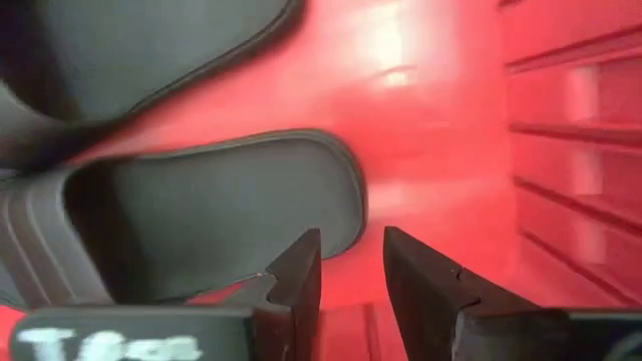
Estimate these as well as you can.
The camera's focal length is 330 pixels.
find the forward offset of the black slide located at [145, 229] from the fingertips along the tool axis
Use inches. 3.0 in
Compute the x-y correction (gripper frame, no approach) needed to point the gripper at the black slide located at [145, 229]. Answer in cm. 11.6 cm to the left, 3.9 cm down
